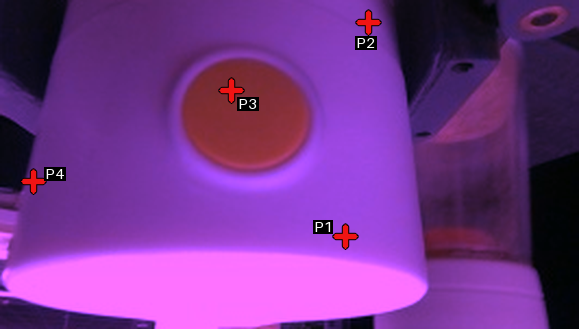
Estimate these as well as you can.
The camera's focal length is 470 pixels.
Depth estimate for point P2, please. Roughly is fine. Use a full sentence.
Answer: The camera sees point P2 at a depth of 7 centimeters.
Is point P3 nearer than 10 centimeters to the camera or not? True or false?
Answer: true
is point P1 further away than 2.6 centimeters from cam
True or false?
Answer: true
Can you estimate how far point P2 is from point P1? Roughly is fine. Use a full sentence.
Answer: A string stretched from point P1 to point P2 would measure 4 centimeters.
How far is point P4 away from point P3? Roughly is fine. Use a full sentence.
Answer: Going straight from point P4 to point P3 covers 3 centimeters.
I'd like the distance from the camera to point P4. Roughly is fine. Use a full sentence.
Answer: As far as I can tell, point P4 is 7 centimeters from the camera.
